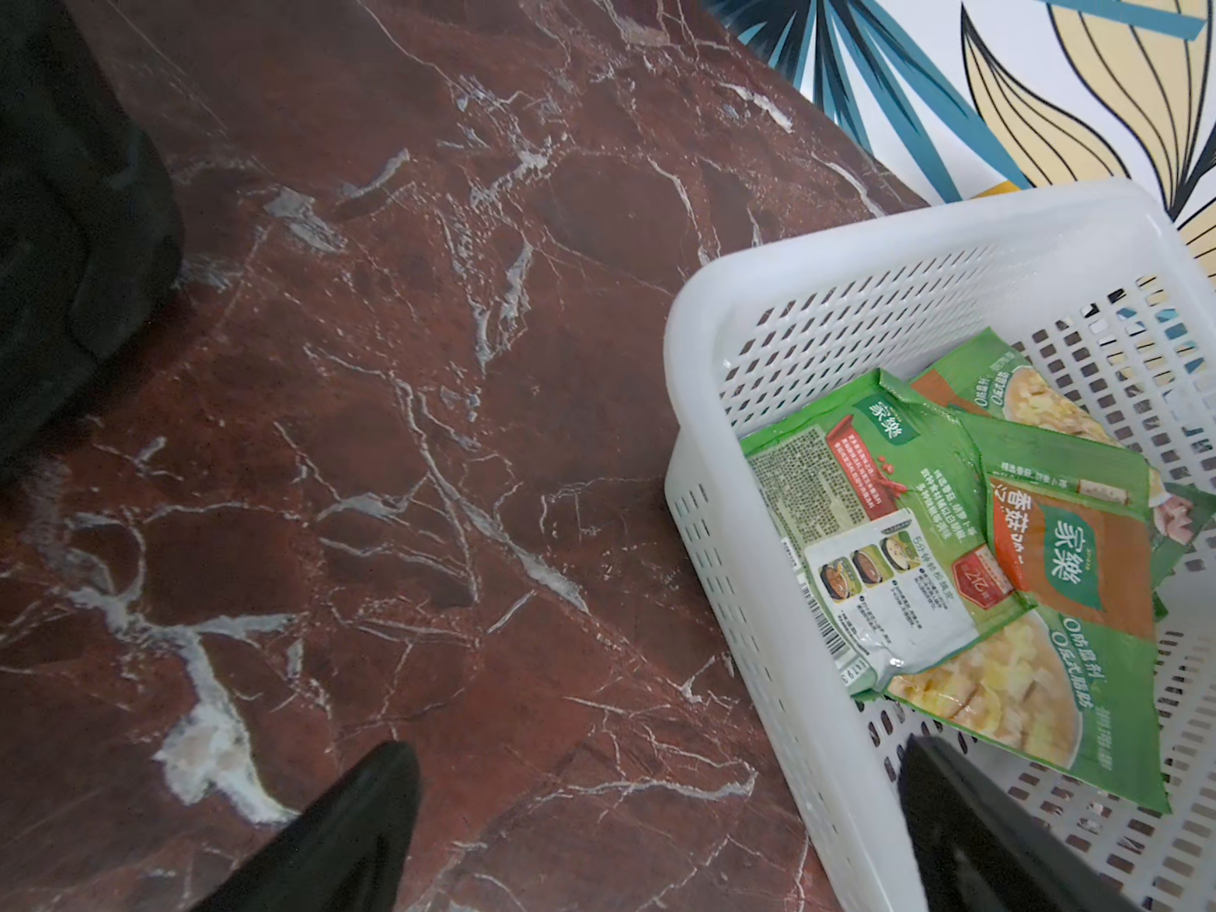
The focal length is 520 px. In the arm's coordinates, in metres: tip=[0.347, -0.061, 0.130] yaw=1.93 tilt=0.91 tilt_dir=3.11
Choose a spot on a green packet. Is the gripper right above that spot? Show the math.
Green packet: at (869, 464)
Going straight down, the gripper lands at: (522, 711)
Error right in the image: about 0.151 m
Error up in the image: about 0.101 m
Image right, in the arm's axes = (cos(yaw), sin(yaw)) = (cos(1.93), sin(1.93)) = (-0.352, 0.936)
Image up, in the arm's axes = (-sin(yaw), cos(yaw)) = (-0.936, -0.352)
Move = error right * image right + error up * image up = 0.151 * (-0.352, 0.936) + 0.101 * (-0.936, -0.352) = (-0.148, 0.106) m
Target = tip + move = (0.347, -0.061) + (-0.148, 0.106) = (0.199, 0.045) m
Length of the move = sqrt((-0.148)^2 + 0.106^2) = 0.182 m
Lined up (within 0.02 m)? 0.182 >= 0.02, so no
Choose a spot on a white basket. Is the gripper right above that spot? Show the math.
White basket: at (1066, 266)
Going straight down, the gripper lands at: (522, 711)
Error right in the image: about 0.279 m
Error up in the image: about 0.221 m
Image right, in the arm's axes = (cos(yaw), sin(yaw)) = (cos(1.93), sin(1.93)) = (-0.352, 0.936)
Image up, in the arm's axes = (-sin(yaw), cos(yaw)) = (-0.936, -0.352)
Move = error right * image right + error up * image up = 0.279 * (-0.352, 0.936) + 0.221 * (-0.936, -0.352) = (-0.305, 0.183) m
Target = tip + move = (0.347, -0.061) + (-0.305, 0.183) = (0.042, 0.122) m
Length of the move = sqrt((-0.305)^2 + 0.183^2) = 0.356 m
Lined up (within 0.02 m)? 0.356 >= 0.02, so no
